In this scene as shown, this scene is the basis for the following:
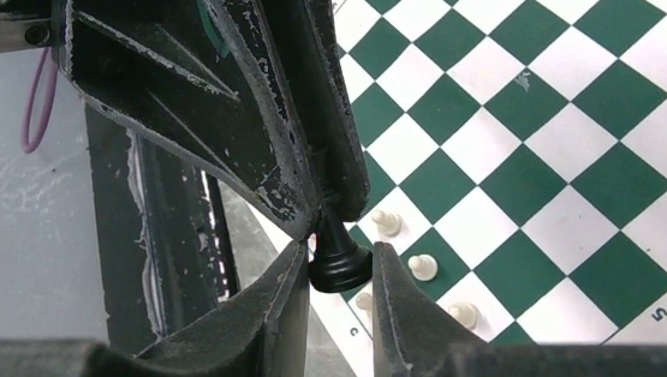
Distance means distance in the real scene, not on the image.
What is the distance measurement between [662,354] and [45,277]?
0.53m

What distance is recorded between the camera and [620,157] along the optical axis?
0.922ft

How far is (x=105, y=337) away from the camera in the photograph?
42.0 cm

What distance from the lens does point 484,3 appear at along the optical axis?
1.147 ft

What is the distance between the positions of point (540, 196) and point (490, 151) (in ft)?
0.14

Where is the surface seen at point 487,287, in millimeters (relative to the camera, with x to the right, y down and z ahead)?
(88, 57, 295)

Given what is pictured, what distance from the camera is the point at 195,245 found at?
0.41 m

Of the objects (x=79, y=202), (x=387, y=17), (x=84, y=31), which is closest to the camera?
(x=84, y=31)

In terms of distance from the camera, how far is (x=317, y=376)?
1.083ft

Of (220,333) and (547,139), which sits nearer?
(220,333)

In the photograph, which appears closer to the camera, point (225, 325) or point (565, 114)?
point (225, 325)

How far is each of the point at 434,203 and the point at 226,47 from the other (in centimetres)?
22.3

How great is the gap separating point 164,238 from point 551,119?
0.30m

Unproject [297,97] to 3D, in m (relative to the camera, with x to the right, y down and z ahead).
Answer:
(-0.009, -0.023, 0.134)

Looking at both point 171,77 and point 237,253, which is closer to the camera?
point 171,77

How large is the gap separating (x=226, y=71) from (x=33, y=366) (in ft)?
0.34

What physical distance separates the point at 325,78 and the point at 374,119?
23.6 cm

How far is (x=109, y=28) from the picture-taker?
0.13 m

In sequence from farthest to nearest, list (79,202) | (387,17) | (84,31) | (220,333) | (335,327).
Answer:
(79,202) > (387,17) > (335,327) > (84,31) > (220,333)

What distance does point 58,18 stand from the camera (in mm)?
138

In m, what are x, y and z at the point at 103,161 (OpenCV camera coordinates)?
(-0.207, -0.024, 0.482)

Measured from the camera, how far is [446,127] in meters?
0.34

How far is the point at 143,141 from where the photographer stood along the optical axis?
18.32 inches
